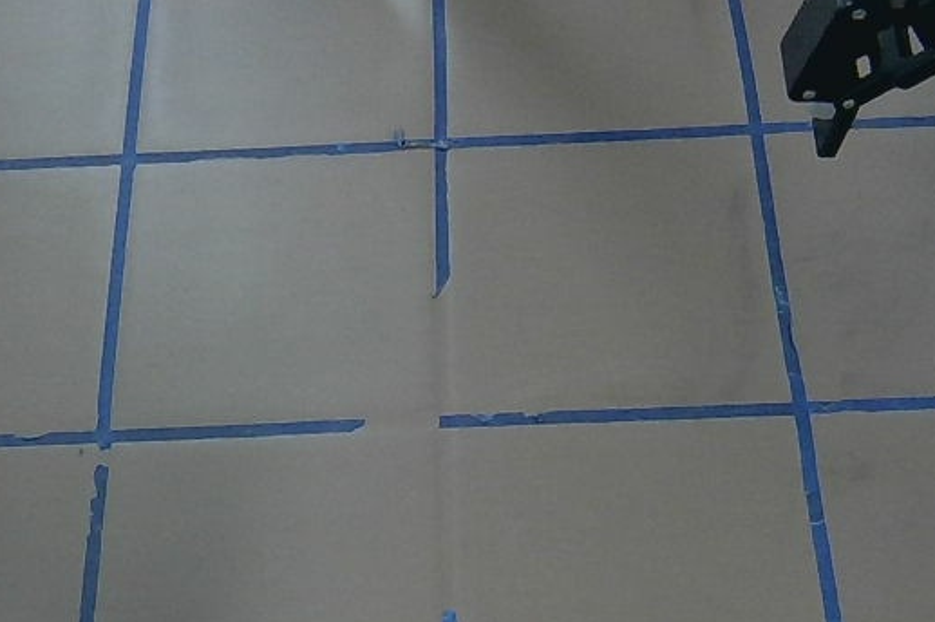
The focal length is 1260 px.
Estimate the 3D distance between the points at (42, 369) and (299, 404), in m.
0.191
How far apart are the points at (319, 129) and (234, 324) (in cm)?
18.4
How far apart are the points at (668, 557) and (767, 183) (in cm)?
31.0
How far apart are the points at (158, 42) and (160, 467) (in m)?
0.383
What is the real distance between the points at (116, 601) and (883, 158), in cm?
64.7
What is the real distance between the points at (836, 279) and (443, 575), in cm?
36.1
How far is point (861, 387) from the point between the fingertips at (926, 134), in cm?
33.8
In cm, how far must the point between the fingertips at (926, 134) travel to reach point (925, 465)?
34.8
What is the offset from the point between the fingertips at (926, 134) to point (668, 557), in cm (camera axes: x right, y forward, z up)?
-6.1, 27.3, -21.3
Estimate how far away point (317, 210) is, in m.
0.958
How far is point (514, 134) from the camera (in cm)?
98.5
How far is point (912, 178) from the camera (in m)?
0.948
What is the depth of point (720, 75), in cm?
99.2
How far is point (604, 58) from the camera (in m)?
1.006
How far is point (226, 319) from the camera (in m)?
0.929
